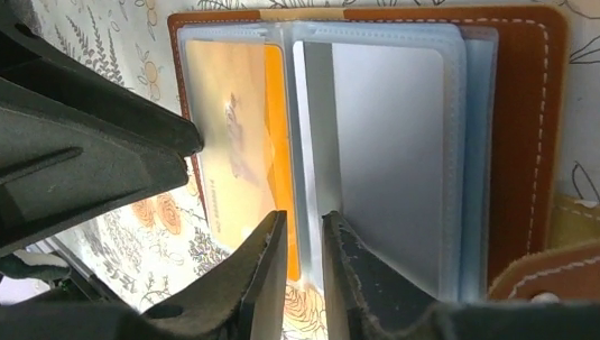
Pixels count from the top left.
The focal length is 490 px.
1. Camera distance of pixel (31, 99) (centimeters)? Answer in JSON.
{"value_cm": 15.7}
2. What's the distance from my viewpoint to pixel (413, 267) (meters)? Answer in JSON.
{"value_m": 0.133}
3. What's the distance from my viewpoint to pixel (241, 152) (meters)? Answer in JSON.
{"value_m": 0.179}
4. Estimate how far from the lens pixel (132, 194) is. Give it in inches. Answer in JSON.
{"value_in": 6.7}
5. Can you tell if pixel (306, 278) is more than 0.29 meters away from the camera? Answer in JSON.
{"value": false}
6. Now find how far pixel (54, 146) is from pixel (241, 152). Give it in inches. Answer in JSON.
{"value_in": 2.5}
